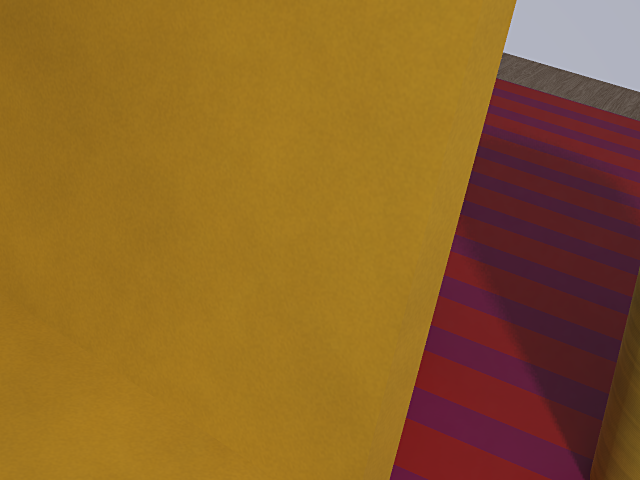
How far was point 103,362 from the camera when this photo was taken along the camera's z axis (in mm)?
218

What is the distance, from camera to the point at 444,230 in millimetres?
166

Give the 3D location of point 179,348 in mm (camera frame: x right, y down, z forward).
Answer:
(-27, 21, 202)

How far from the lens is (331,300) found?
17.5cm

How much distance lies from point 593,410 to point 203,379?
0.356ft

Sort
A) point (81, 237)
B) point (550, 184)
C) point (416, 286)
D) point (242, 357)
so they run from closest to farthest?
point (416, 286) < point (242, 357) < point (81, 237) < point (550, 184)

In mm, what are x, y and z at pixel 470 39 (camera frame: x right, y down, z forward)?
(21, -29, 148)

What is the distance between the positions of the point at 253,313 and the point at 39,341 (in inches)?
2.32

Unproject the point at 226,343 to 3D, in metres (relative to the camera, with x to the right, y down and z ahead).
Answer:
(-0.017, 0.019, 0.193)

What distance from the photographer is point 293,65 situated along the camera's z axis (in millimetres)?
169

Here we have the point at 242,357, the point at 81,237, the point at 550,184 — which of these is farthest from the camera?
the point at 550,184

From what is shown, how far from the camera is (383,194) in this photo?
0.16 metres

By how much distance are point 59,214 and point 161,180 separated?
0.03 meters

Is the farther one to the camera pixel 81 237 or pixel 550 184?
pixel 550 184

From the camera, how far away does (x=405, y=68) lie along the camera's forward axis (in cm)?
15.6

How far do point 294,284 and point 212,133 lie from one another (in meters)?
0.03

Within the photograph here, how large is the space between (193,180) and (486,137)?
0.28 metres

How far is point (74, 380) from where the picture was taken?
21.0cm

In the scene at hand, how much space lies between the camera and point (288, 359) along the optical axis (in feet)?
0.60

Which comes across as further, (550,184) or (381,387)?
(550,184)

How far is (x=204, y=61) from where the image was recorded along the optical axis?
18.0cm

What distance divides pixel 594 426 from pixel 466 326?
0.158 feet
